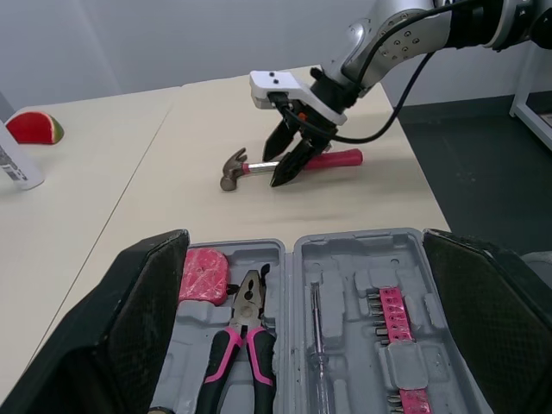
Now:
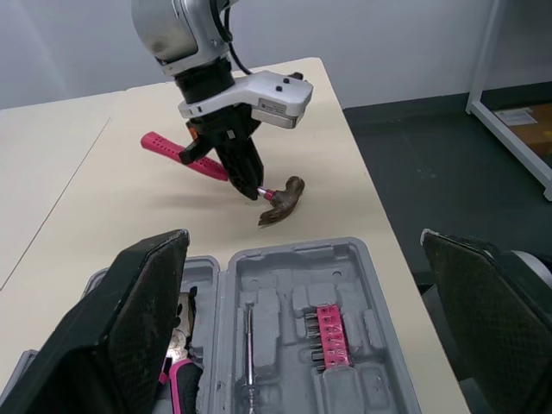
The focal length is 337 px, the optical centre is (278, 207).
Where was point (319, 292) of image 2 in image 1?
[381, 276]
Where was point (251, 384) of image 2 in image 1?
[320, 352]
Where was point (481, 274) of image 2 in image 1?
on the gripper
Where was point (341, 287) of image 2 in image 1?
[400, 273]
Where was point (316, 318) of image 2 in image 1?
[378, 298]
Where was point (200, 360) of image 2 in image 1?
[272, 329]
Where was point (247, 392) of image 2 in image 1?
[318, 359]
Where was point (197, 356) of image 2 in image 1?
[268, 326]
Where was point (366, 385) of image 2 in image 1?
[428, 359]
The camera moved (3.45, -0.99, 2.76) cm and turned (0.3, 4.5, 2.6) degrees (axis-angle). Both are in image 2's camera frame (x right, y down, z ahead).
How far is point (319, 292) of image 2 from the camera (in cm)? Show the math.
Match in image 1: (381, 276)
Lens distortion: small
Corrected for the turn = (381, 276) rotated by (-0.3, -4.5, -2.6) degrees = (356, 272)
Shift in x = 356 - 319 = 37 px
Pixels from centre = 356 - 278 = 78 px
Depth = (focal length * move right - pixels from centre * move ahead) / shift = (337 * 3.45 - 78 * 2.76) / 37 = (1162.65 - 215.28) / 37 = 947.37 / 37 = 25.6 cm
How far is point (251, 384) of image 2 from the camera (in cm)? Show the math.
Match in image 1: (320, 352)
Lens distortion: small
Corrected for the turn = (320, 352) rotated by (-0.3, -4.5, -2.6) degrees = (300, 352)
Shift in x = 300 - 251 = 49 px
Pixels from centre = 300 - 278 = 22 px
Depth = (focal length * move right - pixels from centre * move ahead) / shift = (337 * 3.45 - 22 * 2.76) / 49 = (1162.65 - 60.72) / 49 = 1101.93 / 49 = 22.5 cm
